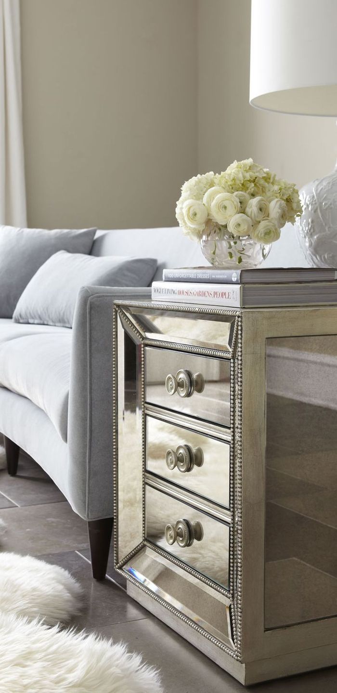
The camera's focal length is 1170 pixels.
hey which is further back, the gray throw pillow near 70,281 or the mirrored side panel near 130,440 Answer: the gray throw pillow
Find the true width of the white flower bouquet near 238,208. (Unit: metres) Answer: 0.26 m
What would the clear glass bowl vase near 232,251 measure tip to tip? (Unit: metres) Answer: 0.14 m
